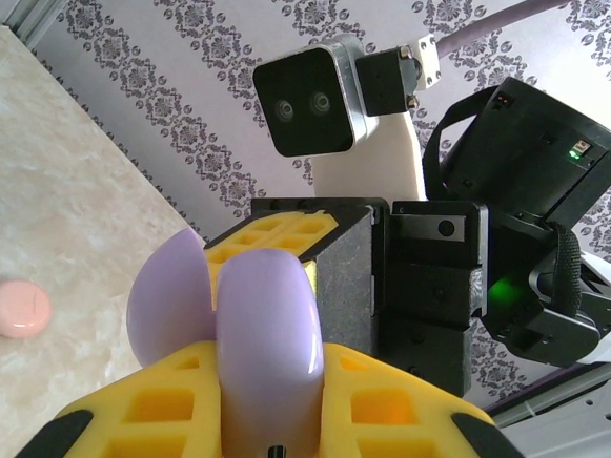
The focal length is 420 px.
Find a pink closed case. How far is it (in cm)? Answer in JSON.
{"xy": [16, 309], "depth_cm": 31.6}
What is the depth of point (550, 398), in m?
0.655
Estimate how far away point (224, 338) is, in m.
0.073
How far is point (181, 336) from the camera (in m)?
0.089
